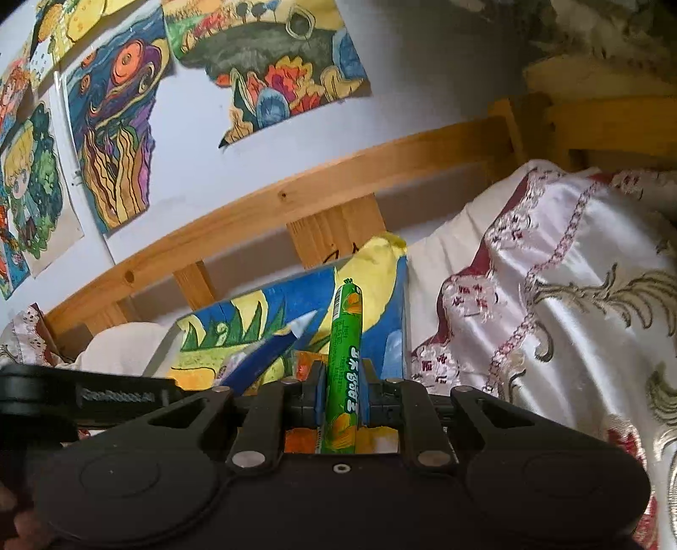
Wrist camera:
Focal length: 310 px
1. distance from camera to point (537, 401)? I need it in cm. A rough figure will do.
14 centimetres
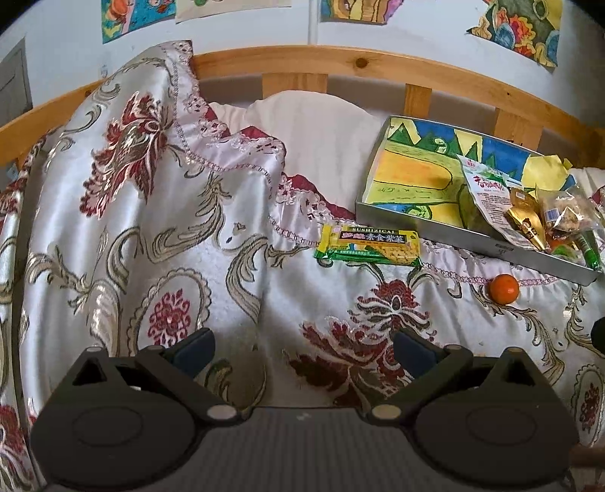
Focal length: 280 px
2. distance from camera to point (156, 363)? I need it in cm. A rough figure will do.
8 centimetres
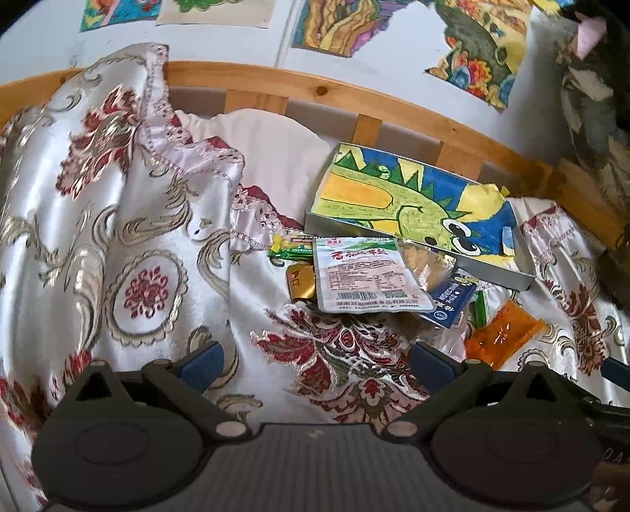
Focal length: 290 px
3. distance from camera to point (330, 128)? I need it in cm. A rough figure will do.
52 centimetres
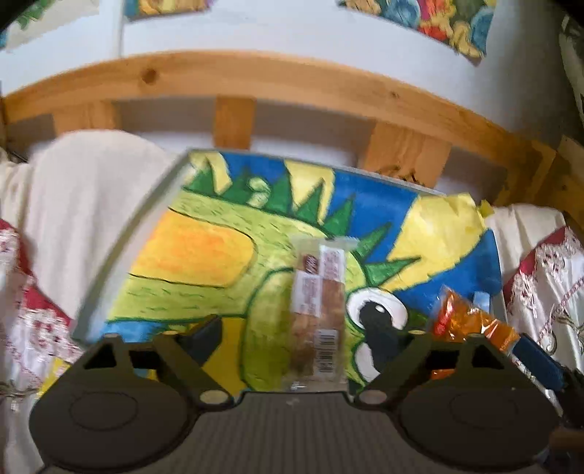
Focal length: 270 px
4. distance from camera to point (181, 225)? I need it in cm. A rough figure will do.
26 centimetres
